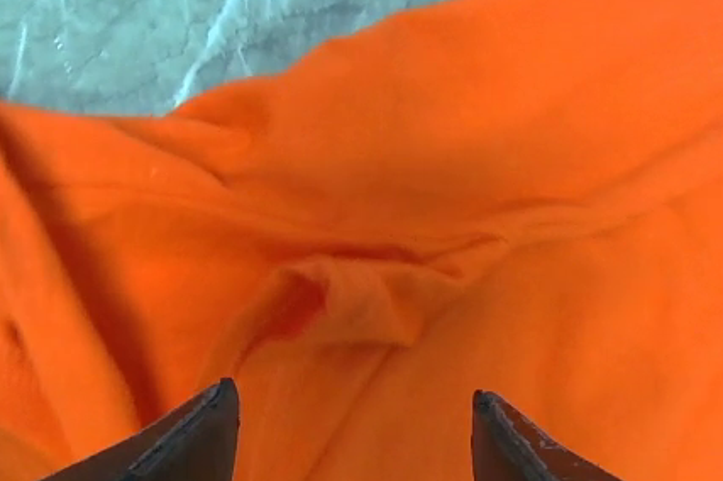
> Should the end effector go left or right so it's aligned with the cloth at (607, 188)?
right
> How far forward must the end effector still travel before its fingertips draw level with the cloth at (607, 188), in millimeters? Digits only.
107
